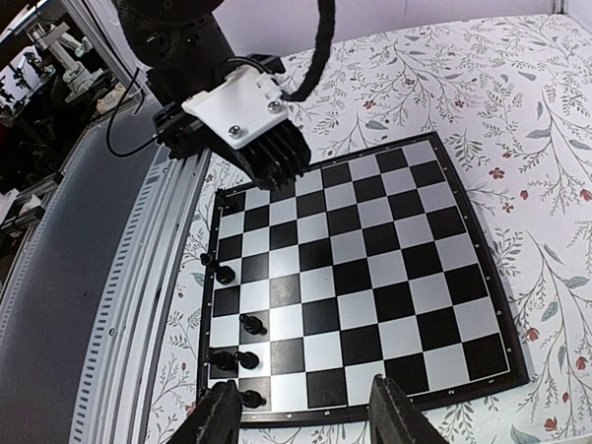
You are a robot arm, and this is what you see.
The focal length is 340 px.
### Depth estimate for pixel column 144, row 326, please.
36.4 centimeters

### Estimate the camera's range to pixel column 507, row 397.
20.0 centimeters

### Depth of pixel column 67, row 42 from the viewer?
99.5 centimeters

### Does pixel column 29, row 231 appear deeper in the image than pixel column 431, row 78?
yes

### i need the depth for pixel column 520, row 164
30.7 centimeters

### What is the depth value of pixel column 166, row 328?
35.1 centimeters

